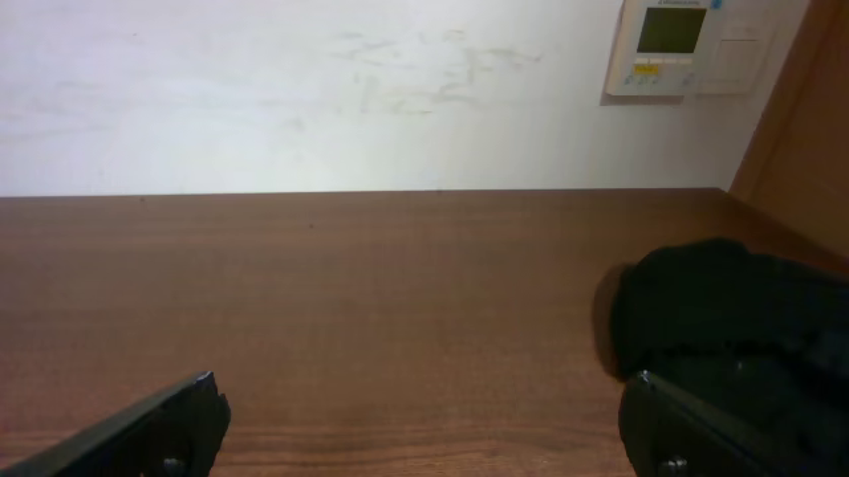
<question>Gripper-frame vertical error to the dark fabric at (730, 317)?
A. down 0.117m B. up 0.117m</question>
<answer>A</answer>
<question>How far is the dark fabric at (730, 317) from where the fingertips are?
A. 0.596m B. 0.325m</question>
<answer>B</answer>
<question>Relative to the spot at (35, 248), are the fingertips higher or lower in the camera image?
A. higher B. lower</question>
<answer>B</answer>
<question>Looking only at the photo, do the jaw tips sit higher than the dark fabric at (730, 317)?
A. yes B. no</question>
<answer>B</answer>
